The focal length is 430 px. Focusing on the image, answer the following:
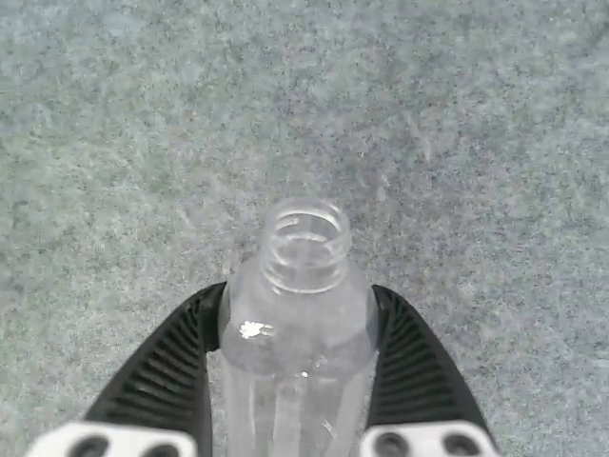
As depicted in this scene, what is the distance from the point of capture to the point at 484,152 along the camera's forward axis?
0.721 ft

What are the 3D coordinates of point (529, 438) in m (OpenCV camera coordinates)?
(0.109, 0.106, 0.217)

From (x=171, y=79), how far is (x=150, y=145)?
0.04 m

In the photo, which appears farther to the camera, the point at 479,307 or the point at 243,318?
the point at 479,307

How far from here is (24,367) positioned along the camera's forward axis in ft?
0.71

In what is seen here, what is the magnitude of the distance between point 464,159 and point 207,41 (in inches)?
5.69

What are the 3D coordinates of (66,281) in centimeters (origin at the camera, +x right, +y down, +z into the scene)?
(-12.5, 2.6, 21.7)

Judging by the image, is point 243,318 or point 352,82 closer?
point 243,318

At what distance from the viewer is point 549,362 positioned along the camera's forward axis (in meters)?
0.22

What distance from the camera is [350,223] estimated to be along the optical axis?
0.715 feet

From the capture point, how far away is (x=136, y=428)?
3.02 inches

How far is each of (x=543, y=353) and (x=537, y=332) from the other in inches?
0.44

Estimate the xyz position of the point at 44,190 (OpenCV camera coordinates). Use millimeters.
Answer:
(-136, -19, 218)

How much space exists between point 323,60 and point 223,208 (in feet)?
0.30

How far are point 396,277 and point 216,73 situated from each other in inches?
5.46

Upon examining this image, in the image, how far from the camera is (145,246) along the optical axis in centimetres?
21.8

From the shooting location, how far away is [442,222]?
219 millimetres

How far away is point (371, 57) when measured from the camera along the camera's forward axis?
0.22m

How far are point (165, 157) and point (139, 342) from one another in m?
0.09

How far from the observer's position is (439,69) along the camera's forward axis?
22.1 cm

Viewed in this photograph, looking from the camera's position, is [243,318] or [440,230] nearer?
[243,318]
